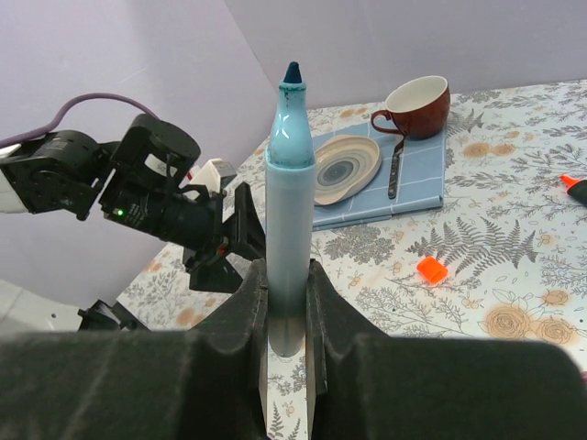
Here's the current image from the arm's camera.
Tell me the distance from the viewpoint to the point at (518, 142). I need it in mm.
551 mm
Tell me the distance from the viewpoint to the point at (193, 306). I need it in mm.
655 mm
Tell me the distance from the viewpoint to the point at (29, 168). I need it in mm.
326 mm
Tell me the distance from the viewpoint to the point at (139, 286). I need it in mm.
795 mm
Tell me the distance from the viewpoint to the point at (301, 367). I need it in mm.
462 mm
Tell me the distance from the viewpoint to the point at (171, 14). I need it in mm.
835 mm
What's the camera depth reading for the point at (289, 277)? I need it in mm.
115 mm
